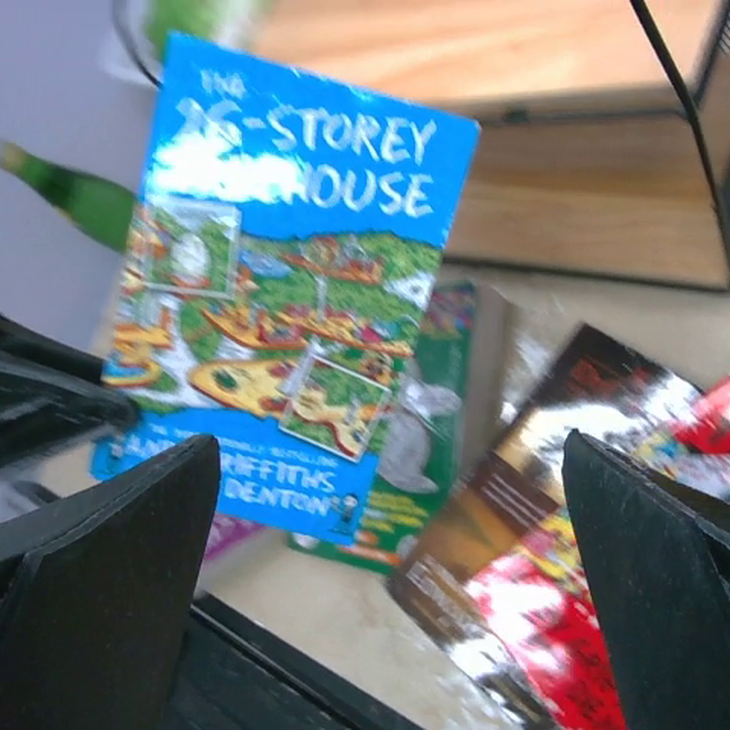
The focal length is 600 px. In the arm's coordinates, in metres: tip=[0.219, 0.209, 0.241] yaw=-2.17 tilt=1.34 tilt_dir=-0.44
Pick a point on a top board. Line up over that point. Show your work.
Top board: pixel (475, 57)
Where the gripper would land: (622, 547)
Gap right in the image: about 0.008 m, ignoring height (the point only appears left of the landing spot because of the viewpoint)
Gap up in the image: about 0.191 m
Image right, in the arm's axes = (cos(yaw), sin(yaw)) = (cos(-2.17), sin(-2.17)) = (-0.564, -0.826)
Image up, in the arm's axes = (-sin(yaw), cos(yaw)) = (0.826, -0.564)
Move = gap right * image right + gap up * image up = 0.008 * (-0.564, -0.826) + 0.191 * (0.826, -0.564) = (0.153, -0.114) m
Target = tip + move = (0.219, 0.209) + (0.153, -0.114) = (0.372, 0.095) m
Length of the move = sqrt(0.153^2 + (-0.114)^2) = 0.191 m
Lined up before moving (within 0.02 m)? 0.191 >= 0.02, so no
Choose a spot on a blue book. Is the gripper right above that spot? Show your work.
Blue book: pixel (298, 198)
Where the gripper would land: (622, 547)
Gap right in the image: about -0.062 m
Gap up in the image: about 0.123 m
Image right, in the arm's axes = (cos(yaw), sin(yaw)) = (cos(-2.17), sin(-2.17)) = (-0.564, -0.826)
Image up, in the arm's axes = (-sin(yaw), cos(yaw)) = (0.826, -0.564)
Move = gap right * image right + gap up * image up = -0.062 * (-0.564, -0.826) + 0.123 * (0.826, -0.564) = (0.137, -0.018) m
Target = tip + move = (0.219, 0.209) + (0.137, -0.018) = (0.356, 0.191) m
Length of the move = sqrt(0.137^2 + (-0.018)^2) = 0.138 m
Lined up (within 0.02 m)? 0.138 >= 0.02, so no
